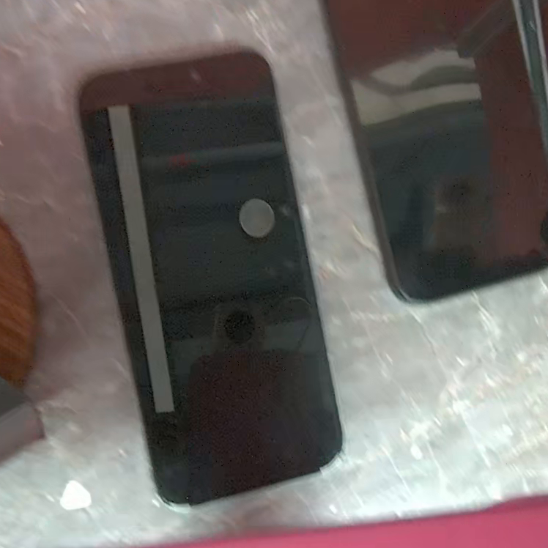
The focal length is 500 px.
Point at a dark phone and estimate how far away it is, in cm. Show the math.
Location: (185, 146)
Opposite edges: (117, 295), (306, 256)
Span in the image = sqrt((306 - 117)^2 + (295 - 256)^2) = 193 px
Physical span ≈ 6.8 cm
Depth = focal length * physical span / span in the image = 500 * 6.8 / 193 = 17.6 cm
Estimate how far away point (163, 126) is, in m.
0.17
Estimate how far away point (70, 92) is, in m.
0.18
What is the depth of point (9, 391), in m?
0.15
